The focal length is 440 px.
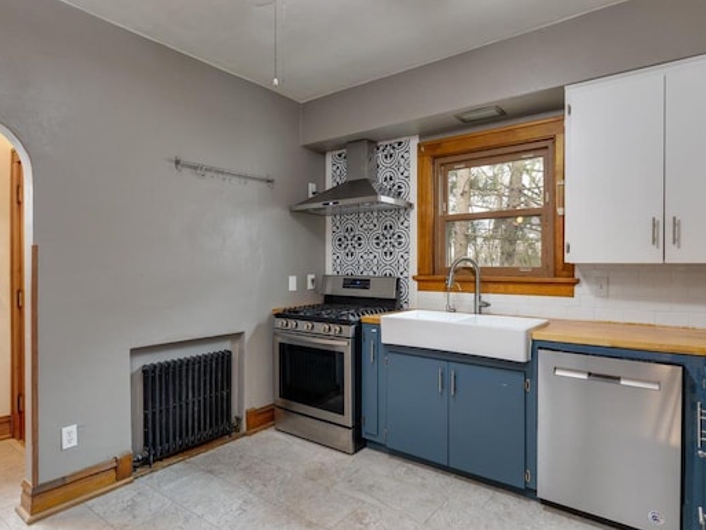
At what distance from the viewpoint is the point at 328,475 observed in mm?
2658

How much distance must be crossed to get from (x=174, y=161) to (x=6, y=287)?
1601 millimetres

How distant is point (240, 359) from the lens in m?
3.28

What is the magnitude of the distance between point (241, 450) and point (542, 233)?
251 centimetres

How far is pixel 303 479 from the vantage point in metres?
2.60

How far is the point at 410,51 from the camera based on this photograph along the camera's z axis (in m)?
2.83

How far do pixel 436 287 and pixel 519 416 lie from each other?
3.97 ft

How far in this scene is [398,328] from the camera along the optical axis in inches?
109

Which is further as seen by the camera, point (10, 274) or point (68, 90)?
point (10, 274)

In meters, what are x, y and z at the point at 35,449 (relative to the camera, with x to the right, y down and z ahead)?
(-1.60, 0.93, 2.24)

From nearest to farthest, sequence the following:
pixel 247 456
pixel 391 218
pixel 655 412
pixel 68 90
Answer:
pixel 655 412, pixel 68 90, pixel 247 456, pixel 391 218

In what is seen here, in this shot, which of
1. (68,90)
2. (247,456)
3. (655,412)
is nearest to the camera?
(655,412)

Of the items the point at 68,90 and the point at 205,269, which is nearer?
the point at 68,90

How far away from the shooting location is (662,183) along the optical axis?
2192 mm

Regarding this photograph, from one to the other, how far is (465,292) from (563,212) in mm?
869

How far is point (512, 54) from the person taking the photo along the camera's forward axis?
8.64 ft

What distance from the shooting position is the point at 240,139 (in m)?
3.24

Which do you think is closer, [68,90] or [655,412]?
[655,412]

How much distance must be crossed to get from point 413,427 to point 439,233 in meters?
1.45

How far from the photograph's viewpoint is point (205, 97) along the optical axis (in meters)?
3.01

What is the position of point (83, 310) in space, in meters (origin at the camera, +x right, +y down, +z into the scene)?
(-1.47, 0.25, 2.42)

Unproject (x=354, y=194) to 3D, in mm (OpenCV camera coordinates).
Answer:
(12, -527, 3270)

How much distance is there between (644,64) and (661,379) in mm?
1583
